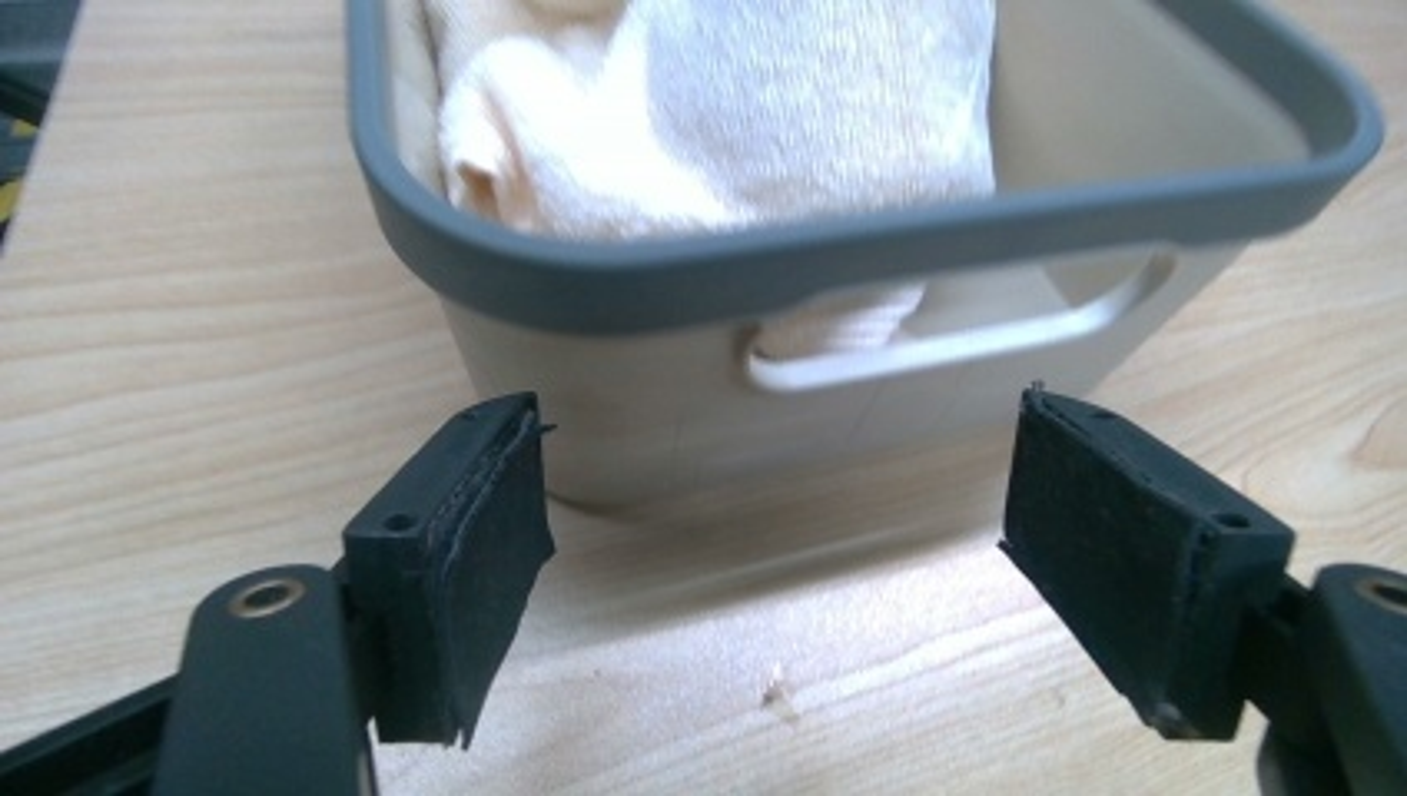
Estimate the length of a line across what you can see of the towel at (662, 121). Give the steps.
Real size ≈ 12.3 cm
Endpoints: (443, 121), (987, 121)
Size in the image = 987 - 443 = 544 px
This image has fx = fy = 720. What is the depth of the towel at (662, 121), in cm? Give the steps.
Distance = focal length × real size / size in the image = 720 × 12.3 / 544 = 16.3 cm
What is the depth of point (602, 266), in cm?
9.5
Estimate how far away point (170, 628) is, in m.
0.15
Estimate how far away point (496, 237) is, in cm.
9.5
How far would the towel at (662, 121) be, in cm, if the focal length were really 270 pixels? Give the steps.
Distance = focal length × real size / size in the image = 270 × 12.3 / 544 = 6.1 cm
